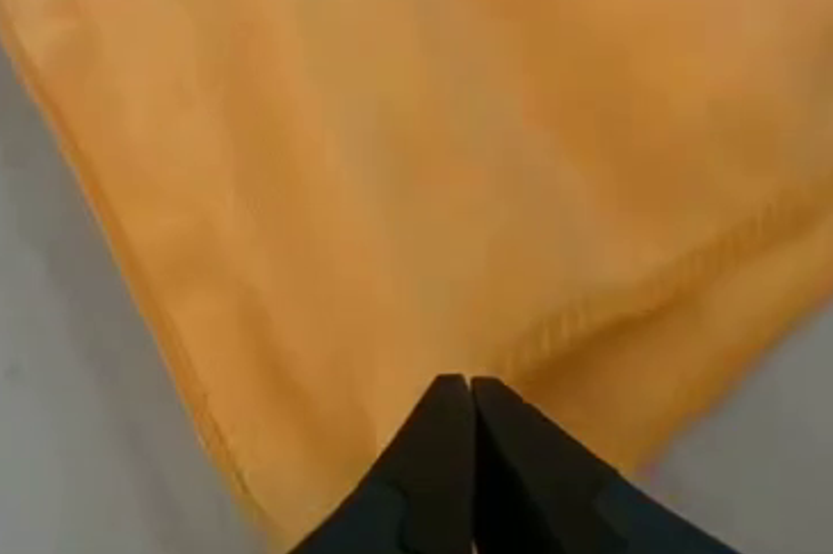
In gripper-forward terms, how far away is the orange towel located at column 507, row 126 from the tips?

about 7.2 cm

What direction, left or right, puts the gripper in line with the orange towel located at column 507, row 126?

right

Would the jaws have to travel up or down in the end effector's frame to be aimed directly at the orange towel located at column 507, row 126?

up

